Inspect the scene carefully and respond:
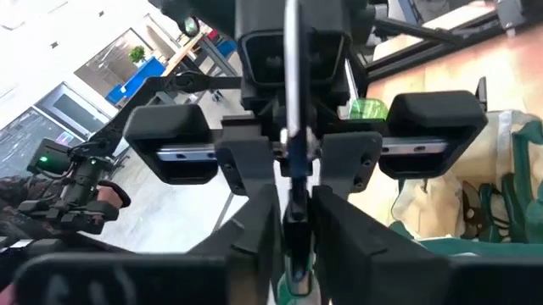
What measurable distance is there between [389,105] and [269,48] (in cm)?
58.3

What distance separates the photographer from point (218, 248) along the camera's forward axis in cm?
6.0

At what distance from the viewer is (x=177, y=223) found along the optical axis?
2752 millimetres

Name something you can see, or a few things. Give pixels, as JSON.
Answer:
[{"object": "silver shaft", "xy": [291, 69]}]

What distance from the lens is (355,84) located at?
2.397 ft

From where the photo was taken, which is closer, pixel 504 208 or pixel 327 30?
pixel 327 30

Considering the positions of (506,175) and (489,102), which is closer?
(506,175)

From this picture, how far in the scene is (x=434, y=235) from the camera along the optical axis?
315 mm

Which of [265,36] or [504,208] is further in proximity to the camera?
[504,208]

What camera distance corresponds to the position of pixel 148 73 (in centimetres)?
332.6

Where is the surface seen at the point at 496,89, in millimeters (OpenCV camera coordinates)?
(397, -108, 479)

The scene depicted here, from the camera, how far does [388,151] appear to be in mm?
156

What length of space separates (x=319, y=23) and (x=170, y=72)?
11.922 ft

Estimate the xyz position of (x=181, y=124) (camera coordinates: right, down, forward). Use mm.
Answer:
(-47, -14, 146)

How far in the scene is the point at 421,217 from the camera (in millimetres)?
307

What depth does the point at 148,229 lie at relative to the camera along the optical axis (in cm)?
311.8

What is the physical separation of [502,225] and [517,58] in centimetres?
33.8

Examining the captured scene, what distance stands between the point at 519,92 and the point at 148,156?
1.864 ft
